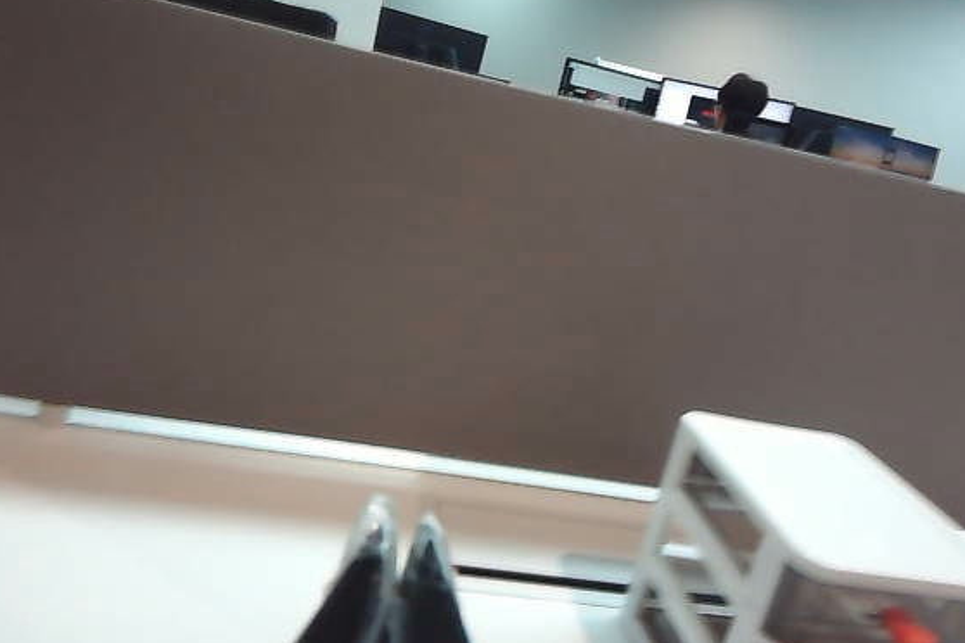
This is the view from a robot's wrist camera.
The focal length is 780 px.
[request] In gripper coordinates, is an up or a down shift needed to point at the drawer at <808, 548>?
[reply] Down.
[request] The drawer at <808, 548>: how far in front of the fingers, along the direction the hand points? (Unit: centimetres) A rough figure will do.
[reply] 21 cm.
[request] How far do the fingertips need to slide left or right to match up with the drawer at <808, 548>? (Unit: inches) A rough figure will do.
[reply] Right: 7 in.
